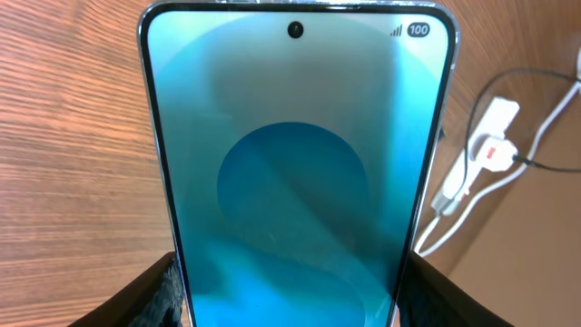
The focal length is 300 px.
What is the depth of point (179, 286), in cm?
8.6
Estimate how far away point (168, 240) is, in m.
0.233
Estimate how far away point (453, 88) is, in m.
0.366
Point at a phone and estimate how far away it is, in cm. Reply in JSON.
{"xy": [297, 87], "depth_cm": 6.7}
